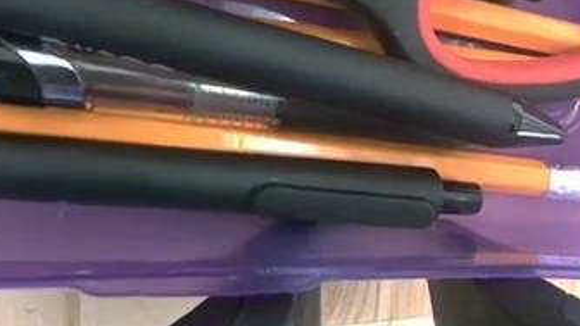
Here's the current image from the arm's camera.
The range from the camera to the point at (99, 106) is 7cm.
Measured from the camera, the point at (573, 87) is 9cm away.
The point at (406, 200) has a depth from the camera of 8cm.
